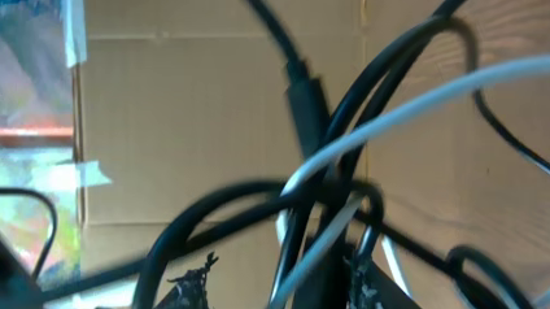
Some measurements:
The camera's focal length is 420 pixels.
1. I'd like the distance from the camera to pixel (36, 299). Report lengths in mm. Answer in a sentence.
The camera is separated from pixel (36, 299) by 150 millimeters.
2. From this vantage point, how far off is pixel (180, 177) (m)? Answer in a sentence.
Along the camera's viewing axis, pixel (180, 177) is 0.861 meters out.
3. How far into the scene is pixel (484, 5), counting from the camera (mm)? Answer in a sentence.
Pixel (484, 5) has a depth from the camera of 446 millimeters.
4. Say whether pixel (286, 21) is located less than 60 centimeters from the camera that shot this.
nope
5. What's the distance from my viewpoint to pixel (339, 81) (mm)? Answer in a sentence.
The distance from the camera to pixel (339, 81) is 878 millimeters.
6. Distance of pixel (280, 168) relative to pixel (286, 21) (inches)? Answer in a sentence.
distance from pixel (286, 21) to pixel (280, 168) is roughly 11.9 inches
